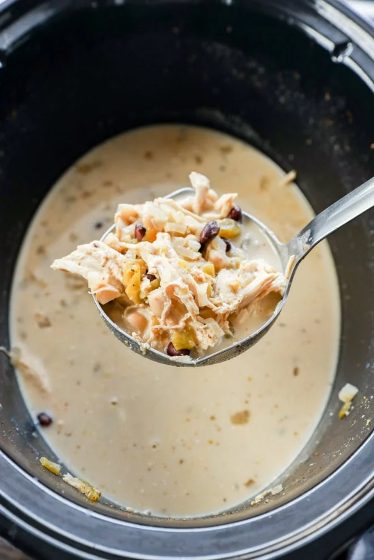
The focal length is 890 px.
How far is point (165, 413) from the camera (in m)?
0.512
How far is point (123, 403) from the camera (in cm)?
51.5
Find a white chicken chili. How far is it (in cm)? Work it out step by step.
Location: (143, 396)
Endpoints: (137, 130), (197, 515)
Span in the image = √((197 − 137)² + (515 − 130)²) = 390 px
True span ≈ 23.0 cm
Depth = focal length × true span / span in the image = 890 × 23.0 / 390 = 52.5 cm
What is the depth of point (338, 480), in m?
0.423
